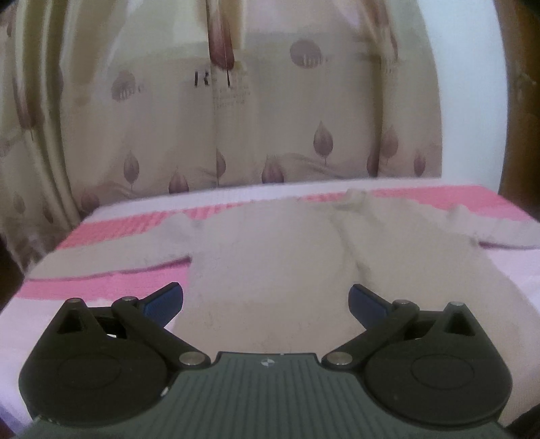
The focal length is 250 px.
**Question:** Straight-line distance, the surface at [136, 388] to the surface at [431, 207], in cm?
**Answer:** Approximately 53.8 cm.

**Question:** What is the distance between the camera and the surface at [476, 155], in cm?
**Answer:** Approximately 60.9 cm.

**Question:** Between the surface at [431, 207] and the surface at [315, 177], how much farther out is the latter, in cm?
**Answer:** Approximately 20.5 cm.

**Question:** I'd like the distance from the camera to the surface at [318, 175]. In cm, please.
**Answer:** Approximately 63.8 cm.

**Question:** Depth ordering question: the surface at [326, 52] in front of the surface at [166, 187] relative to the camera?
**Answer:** Yes.

